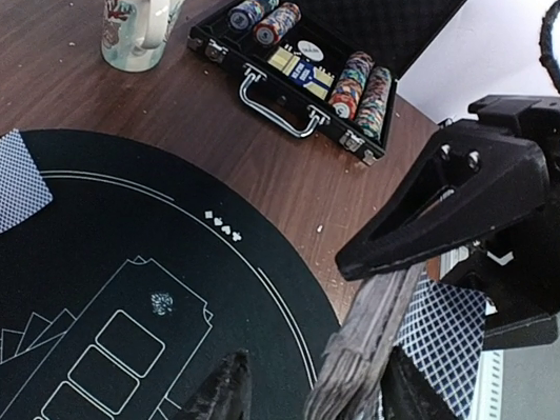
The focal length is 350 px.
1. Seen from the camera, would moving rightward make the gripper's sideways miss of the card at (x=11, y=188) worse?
yes
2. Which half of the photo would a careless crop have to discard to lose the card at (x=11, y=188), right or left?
left
